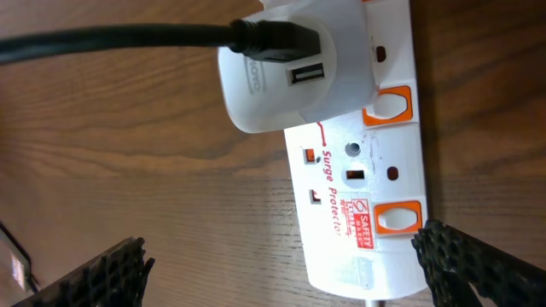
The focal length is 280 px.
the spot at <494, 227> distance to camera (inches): 5.4
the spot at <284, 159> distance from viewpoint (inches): 7.3
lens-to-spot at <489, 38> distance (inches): 4.8
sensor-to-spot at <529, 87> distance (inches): 4.7
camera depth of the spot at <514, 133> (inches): 4.9
